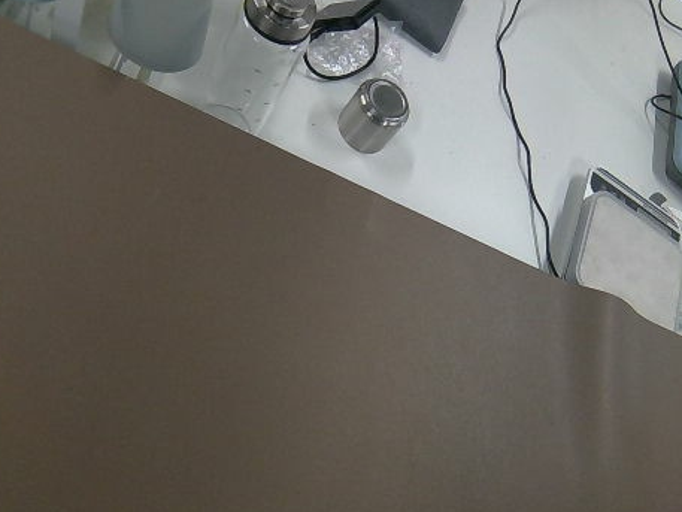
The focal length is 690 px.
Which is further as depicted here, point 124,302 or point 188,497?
point 124,302

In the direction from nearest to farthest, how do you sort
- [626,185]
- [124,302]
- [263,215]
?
[124,302], [263,215], [626,185]

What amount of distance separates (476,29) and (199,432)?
2.092 feet

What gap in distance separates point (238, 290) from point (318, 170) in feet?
0.406

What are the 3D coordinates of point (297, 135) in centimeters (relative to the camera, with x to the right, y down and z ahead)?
(-4.2, -11.6, 67.7)

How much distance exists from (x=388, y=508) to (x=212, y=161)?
0.269 metres

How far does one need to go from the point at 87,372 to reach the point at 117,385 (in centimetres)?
1.9

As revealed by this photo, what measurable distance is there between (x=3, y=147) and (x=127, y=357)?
15.5 cm

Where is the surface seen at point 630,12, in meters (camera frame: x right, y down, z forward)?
(0.420, -0.352, 1.029)

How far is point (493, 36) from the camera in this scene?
872 mm

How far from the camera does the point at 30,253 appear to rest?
0.421 meters

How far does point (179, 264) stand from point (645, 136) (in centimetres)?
70.7

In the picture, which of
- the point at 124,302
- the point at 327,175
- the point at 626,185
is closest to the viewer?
the point at 124,302

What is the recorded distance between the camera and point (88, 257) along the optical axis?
43.5cm

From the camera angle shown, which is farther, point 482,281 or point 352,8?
point 352,8

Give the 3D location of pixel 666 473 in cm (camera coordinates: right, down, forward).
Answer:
(26.9, 18.0, 56.7)

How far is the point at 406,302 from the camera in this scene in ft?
1.720

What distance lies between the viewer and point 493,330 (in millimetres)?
550

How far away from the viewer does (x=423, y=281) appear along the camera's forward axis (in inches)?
21.24

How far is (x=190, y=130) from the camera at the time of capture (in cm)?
50.3

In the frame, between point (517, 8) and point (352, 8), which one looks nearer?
point (352, 8)

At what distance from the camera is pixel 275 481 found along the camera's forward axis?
0.428 metres

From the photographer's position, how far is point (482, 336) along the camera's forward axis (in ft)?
1.780
